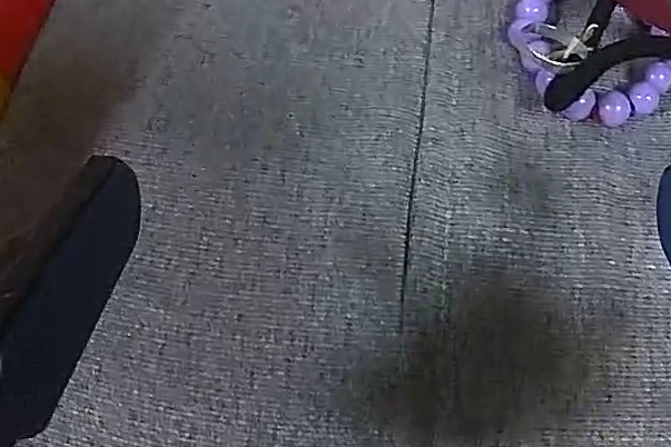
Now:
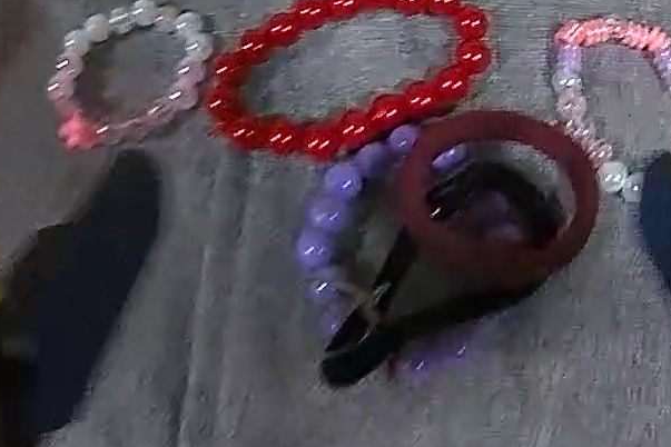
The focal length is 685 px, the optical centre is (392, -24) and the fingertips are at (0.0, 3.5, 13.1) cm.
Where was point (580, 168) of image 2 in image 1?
out of view
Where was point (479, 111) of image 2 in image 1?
out of view
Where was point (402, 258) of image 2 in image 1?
[597, 23]
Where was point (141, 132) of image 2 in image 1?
out of view
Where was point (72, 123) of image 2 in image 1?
out of view
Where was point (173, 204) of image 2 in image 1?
[397, 12]
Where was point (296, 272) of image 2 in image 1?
[507, 53]
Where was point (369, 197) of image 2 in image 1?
[559, 0]
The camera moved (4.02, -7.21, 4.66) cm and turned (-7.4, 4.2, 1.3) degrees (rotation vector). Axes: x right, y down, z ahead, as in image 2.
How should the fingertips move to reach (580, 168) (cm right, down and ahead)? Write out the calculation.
Match in image 1: out of view, so can't triangulate
Estimated depth: about 15.2 cm
Right of the camera: about 4.4 cm
Down from the camera: about 4.5 cm
Offset = (right, down, depth) - fingertips = (4.4, 4.5, 15.2) - (0.0, 3.5, 13.1) = (4.4, 1.0, 2.1) cm
Would closing now pinch that exact spot? no
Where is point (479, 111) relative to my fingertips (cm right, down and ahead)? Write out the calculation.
Match in image 1: out of view, so can't triangulate
Estimated depth: about 15.7 cm
Right of the camera = (x - centre x) * depth / focal length = (479 - 392) * 15.7 / 685 = 2.0 cm
Down from the camera = (y - centre y) * depth / focal length = (111 - (-24)) * 15.7 / 685 = 3.1 cm
Offset = (right, down, depth) - fingertips = (2.0, 3.1, 15.7) - (0.0, 3.5, 13.1) = (2.0, -0.4, 2.6) cm
Would closing now pinch that exact spot? no
